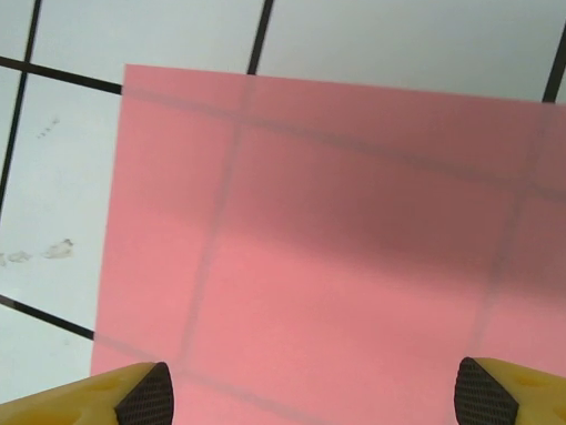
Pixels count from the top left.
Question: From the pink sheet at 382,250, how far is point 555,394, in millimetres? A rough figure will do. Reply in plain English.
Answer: It comes to 83 mm.

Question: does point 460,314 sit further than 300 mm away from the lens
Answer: No

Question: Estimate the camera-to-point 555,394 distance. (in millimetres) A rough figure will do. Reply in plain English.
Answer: Estimated at 69 mm.

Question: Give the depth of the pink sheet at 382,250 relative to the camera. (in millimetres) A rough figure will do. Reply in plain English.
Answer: Close to 150 mm.

